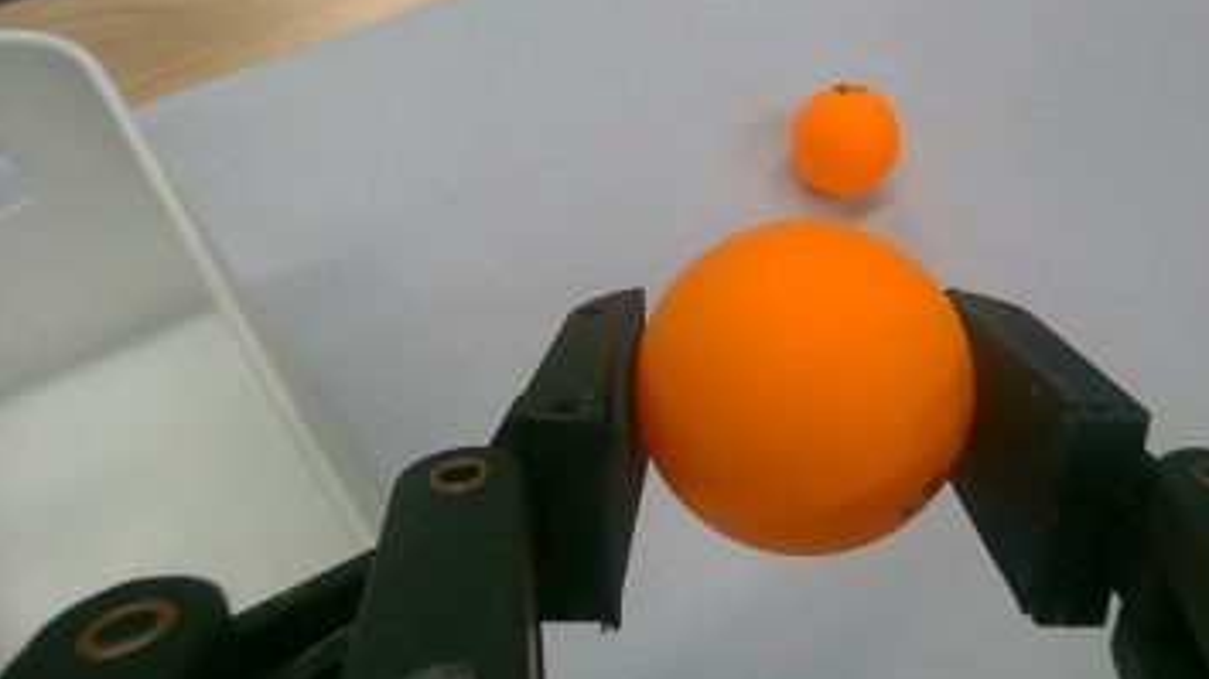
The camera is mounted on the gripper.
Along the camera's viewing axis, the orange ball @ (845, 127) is 26 centimetres out.
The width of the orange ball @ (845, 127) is 4 centimetres.
